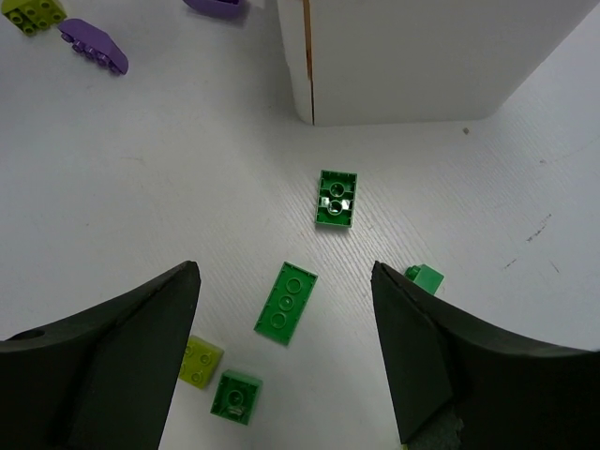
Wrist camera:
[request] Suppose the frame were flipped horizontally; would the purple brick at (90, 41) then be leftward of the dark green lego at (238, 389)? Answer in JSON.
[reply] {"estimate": "no"}
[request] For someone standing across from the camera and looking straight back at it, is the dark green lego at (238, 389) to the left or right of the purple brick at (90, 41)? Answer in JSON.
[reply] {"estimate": "left"}
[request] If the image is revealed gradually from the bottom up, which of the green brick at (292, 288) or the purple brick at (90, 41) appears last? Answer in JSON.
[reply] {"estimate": "the purple brick"}
